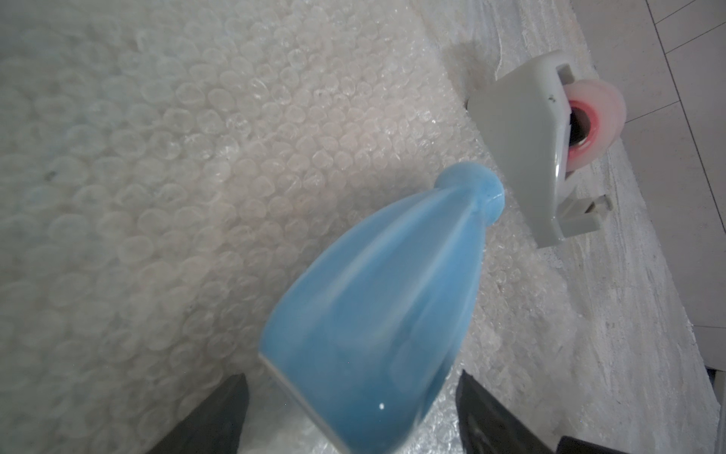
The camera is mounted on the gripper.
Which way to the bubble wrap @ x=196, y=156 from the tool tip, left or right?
The answer is left.
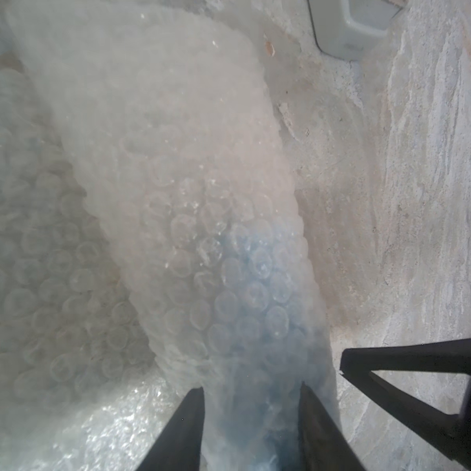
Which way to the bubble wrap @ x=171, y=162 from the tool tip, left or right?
The answer is left.
